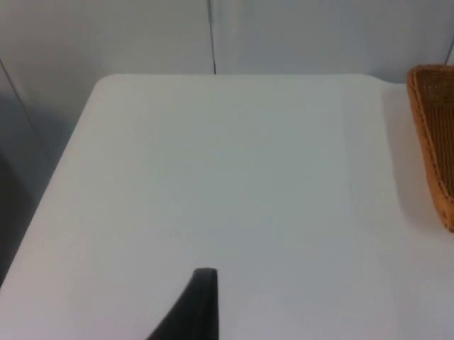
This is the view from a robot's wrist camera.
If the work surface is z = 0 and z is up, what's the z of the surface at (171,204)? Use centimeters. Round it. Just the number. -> 0
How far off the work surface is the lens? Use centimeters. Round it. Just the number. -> 45
